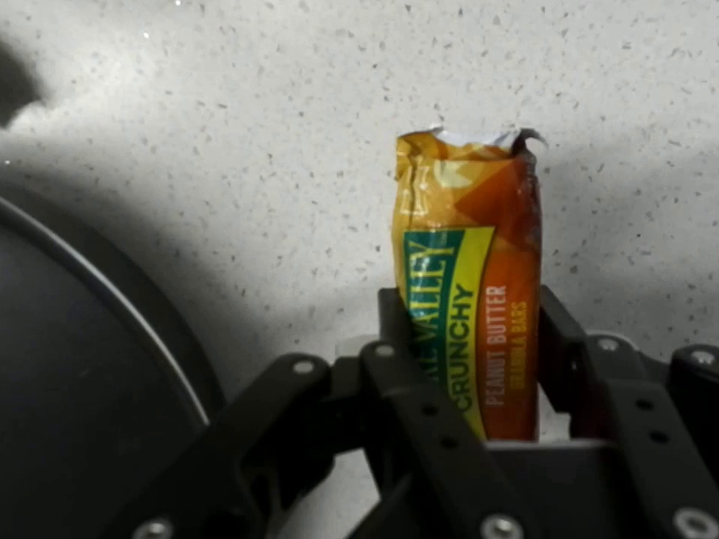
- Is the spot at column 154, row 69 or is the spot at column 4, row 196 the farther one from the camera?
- The spot at column 154, row 69.
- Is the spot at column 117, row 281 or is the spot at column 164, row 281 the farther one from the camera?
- The spot at column 164, row 281.
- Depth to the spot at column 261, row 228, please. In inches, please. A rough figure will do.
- 9 inches.
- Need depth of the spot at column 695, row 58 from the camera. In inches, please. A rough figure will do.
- 8 inches.
